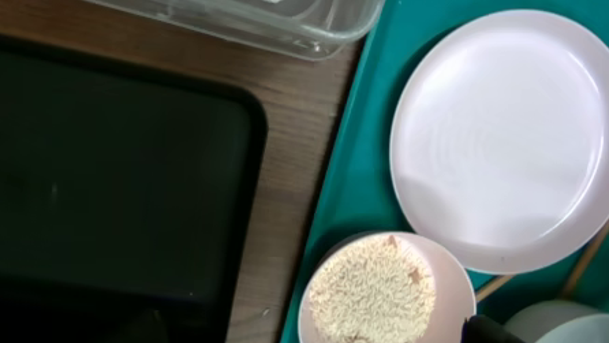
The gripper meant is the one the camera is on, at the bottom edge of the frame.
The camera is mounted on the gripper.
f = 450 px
- What is the distance between the camera and the black tray located at (70, 160)? In mm, please. Just the number.
= 293
- Can you see if the round white plate located at (512, 138) is left of the fingertips?
= No
- Right or left: which way to slide the gripper toward the black tray located at (70, 160)?
= left
- How far forward is the round white plate located at (512, 138), measured from the fingertips along where the gripper points? In mm, please. Just the number.
= 237
